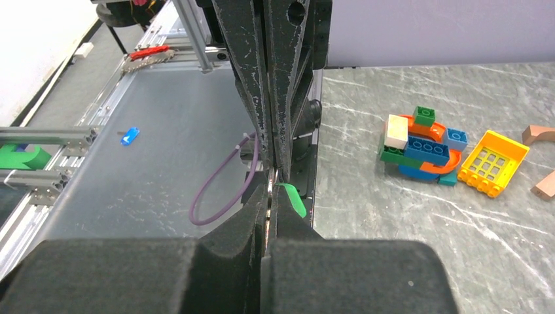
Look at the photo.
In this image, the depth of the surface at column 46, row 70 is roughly 2206 mm.
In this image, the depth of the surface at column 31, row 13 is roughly 2092 mm.
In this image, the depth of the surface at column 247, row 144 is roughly 563 mm.
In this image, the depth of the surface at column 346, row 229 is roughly 448 mm.
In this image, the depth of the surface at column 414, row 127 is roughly 510 mm.
